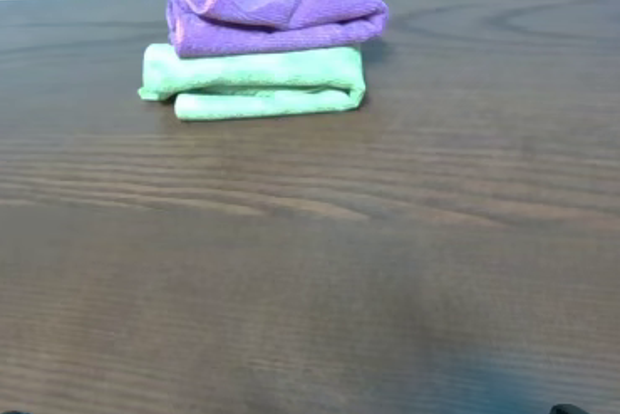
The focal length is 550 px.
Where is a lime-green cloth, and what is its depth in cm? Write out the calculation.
Pixel: (262, 84)
Edges: (143, 81), (364, 85)
Size in pixels = sqrt((364 - 143)^2 + (85 - 81)^2) = 221 px
Real size: about 16.2 cm
Distance = focal length * real size / size in pixels = 550 * 16.2 / 221 = 40.3 cm
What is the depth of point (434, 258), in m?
0.288
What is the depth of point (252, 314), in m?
0.278
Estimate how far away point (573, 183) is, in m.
0.315
